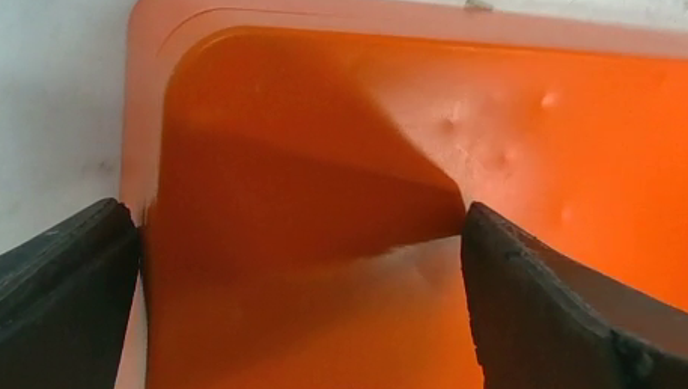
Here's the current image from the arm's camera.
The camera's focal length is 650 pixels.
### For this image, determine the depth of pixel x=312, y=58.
Roughly 4.9 in

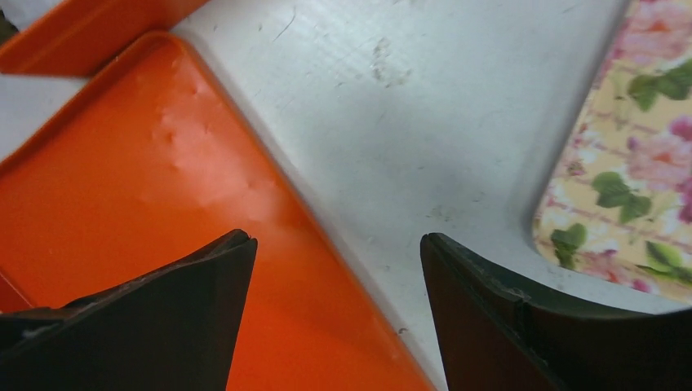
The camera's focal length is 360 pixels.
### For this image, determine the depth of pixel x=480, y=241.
Roughly 8.1 in

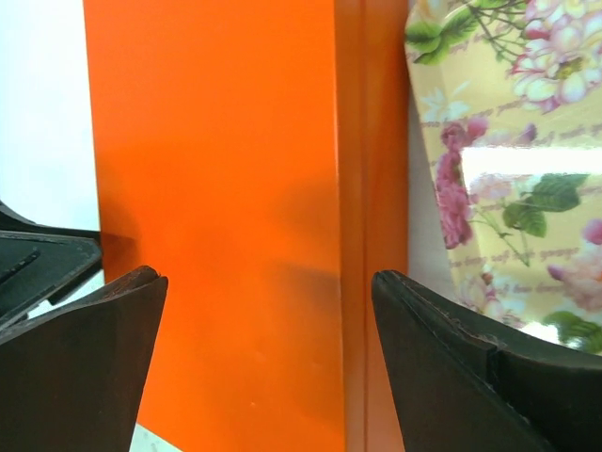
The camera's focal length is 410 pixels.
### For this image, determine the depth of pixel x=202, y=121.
Roughly 8.2 in

